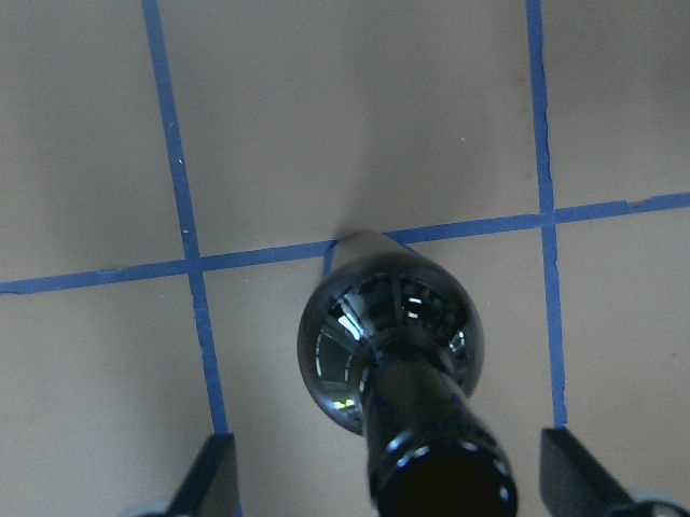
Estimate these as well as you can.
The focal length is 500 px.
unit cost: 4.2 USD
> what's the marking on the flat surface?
blue grid lines
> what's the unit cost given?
4.2 USD
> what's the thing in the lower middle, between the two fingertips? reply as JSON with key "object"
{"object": "dark bottle"}
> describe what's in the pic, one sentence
A dark, glossy bottle seen from above stands on a pale surface marked with blue lines, with dark gripper fingertips at the bottom edge.
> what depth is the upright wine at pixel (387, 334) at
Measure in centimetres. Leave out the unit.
16.8
